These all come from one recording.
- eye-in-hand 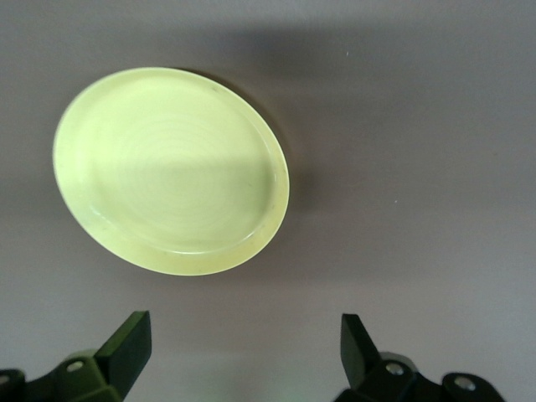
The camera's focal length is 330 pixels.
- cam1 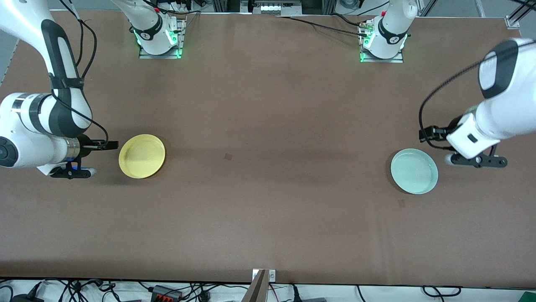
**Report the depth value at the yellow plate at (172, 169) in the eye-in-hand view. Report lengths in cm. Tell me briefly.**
27.1 cm.

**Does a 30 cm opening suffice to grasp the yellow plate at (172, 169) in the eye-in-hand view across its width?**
Yes.

